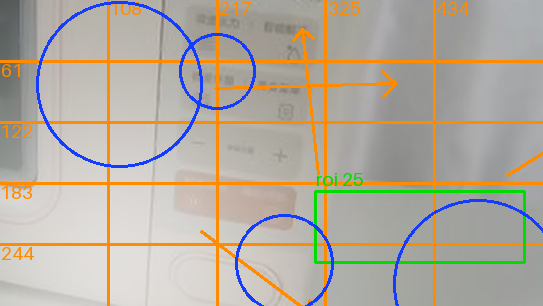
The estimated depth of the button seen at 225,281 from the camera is 361 millimeters.
